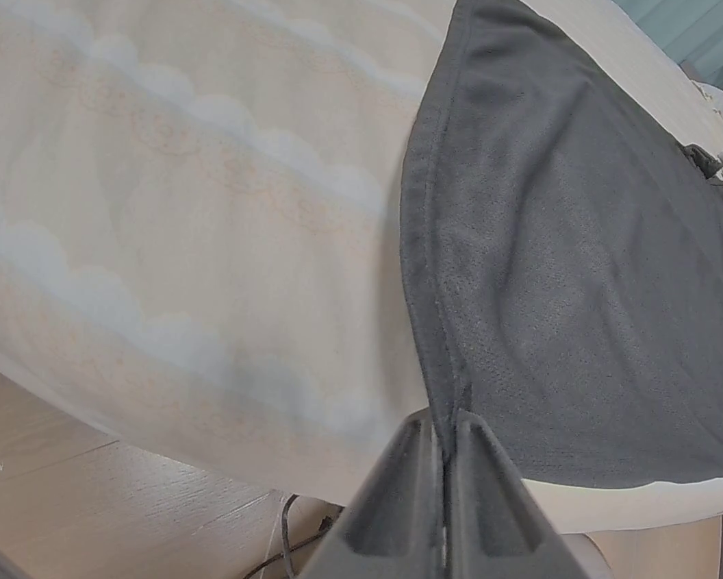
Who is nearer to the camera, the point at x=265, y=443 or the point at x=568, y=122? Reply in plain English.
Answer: The nearer to the camera, of the point at x=265, y=443 and the point at x=568, y=122, is the point at x=265, y=443.
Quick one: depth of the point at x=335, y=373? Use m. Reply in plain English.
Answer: From where the picture was taken, the point at x=335, y=373 is about 0.111 meters away.
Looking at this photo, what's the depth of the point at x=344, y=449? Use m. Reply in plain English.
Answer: The point at x=344, y=449 appears at a camera distance of 0.115 meters.
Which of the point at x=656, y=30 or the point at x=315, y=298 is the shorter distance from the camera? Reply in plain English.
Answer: Comparing how far the point at x=656, y=30 and the point at x=315, y=298 are from the camera, the nearer is the point at x=315, y=298.
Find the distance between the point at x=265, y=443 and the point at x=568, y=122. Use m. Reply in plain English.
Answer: The Euclidean distance from the point at x=265, y=443 to the point at x=568, y=122 measures 0.264 meters.
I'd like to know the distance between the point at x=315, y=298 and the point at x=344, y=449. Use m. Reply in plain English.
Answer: The point at x=315, y=298 and the point at x=344, y=449 are 0.050 meters apart.
